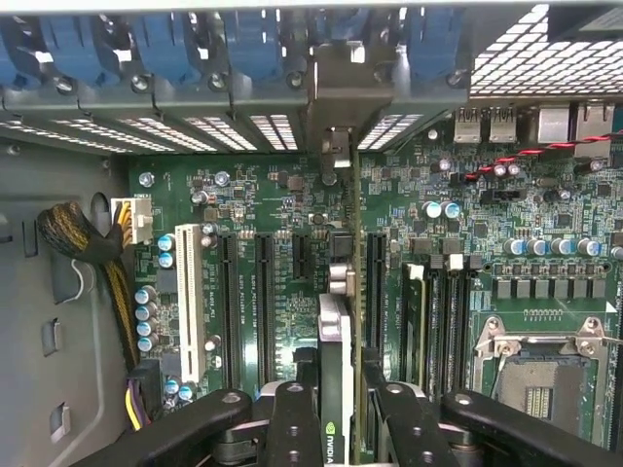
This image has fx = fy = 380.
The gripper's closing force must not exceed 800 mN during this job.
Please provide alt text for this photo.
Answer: A dark gripper is positioned around an expansion card inside an open computer case.
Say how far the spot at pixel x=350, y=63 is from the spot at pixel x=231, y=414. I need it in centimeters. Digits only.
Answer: 9.3
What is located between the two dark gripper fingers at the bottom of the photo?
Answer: An upright expansion card
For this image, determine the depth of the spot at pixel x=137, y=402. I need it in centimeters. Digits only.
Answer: 19.5
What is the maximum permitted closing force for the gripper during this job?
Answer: The maximum permitted closing force is 800 mN.
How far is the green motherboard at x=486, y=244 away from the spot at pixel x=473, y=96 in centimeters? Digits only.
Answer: 8.4
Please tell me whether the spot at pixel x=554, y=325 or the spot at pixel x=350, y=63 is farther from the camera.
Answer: spot at pixel x=554, y=325
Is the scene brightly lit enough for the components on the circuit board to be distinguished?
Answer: Yes, it is well lit.
